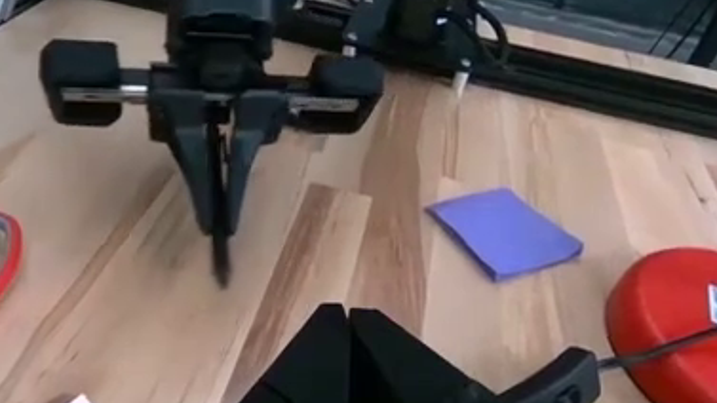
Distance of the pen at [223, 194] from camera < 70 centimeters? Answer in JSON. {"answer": true}
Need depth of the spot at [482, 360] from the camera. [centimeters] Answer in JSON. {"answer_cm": 33.2}
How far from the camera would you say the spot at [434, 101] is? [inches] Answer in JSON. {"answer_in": 22.2}
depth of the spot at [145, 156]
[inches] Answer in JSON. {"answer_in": 16.3}
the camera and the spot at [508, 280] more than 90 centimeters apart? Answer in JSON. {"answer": false}
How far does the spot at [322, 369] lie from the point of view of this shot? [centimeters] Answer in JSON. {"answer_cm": 7.7}
